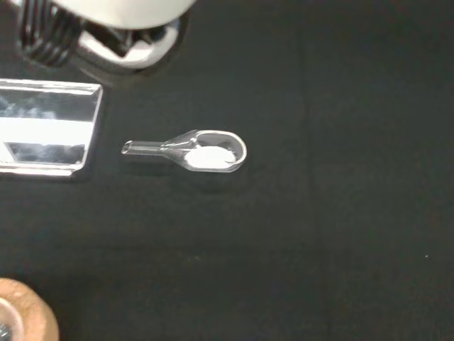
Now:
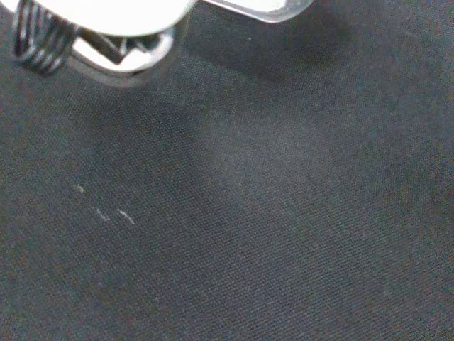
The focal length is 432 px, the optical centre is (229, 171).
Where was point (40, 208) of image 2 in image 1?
[169, 263]
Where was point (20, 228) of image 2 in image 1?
[165, 271]
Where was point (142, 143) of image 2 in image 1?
[196, 232]
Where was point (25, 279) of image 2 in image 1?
[173, 287]
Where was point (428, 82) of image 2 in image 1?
[299, 176]
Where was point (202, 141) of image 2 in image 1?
[217, 225]
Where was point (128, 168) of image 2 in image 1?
[194, 242]
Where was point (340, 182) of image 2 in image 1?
[272, 226]
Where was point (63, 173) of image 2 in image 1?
[173, 250]
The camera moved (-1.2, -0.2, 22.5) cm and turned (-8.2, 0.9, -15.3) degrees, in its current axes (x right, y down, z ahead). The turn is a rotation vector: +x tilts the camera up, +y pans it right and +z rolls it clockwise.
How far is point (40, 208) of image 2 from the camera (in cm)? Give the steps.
Match in image 1: (169, 263)
Lens distortion: small
Without the rotation = (169, 263) rotated by (8.2, -0.9, 15.3) degrees = (149, 181)
Parallax in x = 149 - 40 = 109 px
Pixels from centre = 149 - 229 = -80 px
Depth = (focal length × move right - pixels from centre × move ahead) / parallax = (432 × (-1.2) - (-80) × 22.5) / 109 = (-518.4 - (-1800)) / 109 = 1281.6 / 109 = 11.8 cm
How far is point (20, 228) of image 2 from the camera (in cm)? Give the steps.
Match in image 1: (165, 271)
Lens distortion: small
Without the rotation = (165, 271) rotated by (8.2, -0.9, 15.3) degrees = (144, 188)
Parallax in x = 144 - 20 = 124 px
Pixels from centre = 144 - 229 = -85 px
Depth = (focal length × move right - pixels from centre × move ahead) / parallax = (432 × (-1.2) - (-85) × 22.5) / 124 = (-518.4 - (-1912.5)) / 124 = 1394.1 / 124 = 11.2 cm
